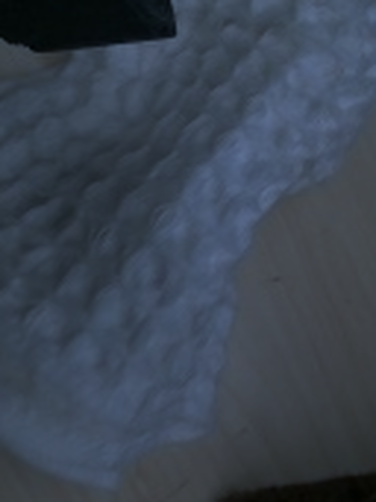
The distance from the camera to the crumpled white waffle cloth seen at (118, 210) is 14.4 cm.
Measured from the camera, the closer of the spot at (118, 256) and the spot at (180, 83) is the spot at (118, 256).
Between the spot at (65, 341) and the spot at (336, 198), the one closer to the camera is the spot at (65, 341).
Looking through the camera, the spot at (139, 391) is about 13.8 cm away.
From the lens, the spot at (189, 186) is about 14.4 cm away.
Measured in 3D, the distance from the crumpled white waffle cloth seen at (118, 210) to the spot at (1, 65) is 6.1 cm.
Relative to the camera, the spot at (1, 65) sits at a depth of 17.4 cm.
